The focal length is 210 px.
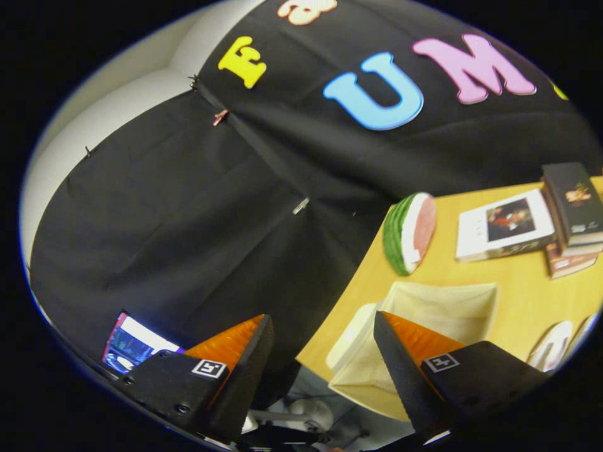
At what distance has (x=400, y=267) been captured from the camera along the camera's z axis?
0.54 metres

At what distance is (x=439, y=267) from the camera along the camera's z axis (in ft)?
1.51

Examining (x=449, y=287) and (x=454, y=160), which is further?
(x=454, y=160)

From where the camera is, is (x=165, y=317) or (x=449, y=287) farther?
(x=165, y=317)

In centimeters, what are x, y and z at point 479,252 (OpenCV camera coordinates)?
(41.5, 6.6, 34.7)

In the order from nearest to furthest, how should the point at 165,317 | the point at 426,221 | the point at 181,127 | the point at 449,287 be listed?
1. the point at 449,287
2. the point at 426,221
3. the point at 165,317
4. the point at 181,127

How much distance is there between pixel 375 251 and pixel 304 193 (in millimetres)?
564

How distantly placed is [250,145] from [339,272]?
99.7cm

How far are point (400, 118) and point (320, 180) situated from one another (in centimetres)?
55.3

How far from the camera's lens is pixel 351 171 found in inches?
34.88

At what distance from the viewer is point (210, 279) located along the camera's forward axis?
0.89m

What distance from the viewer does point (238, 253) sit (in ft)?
3.19

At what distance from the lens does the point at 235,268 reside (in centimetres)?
94.8

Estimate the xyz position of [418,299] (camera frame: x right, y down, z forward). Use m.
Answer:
(0.226, 0.164, 0.332)

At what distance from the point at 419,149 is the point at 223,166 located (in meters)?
0.95

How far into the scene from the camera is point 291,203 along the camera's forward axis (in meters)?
1.13

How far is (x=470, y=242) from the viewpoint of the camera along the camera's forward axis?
0.39m
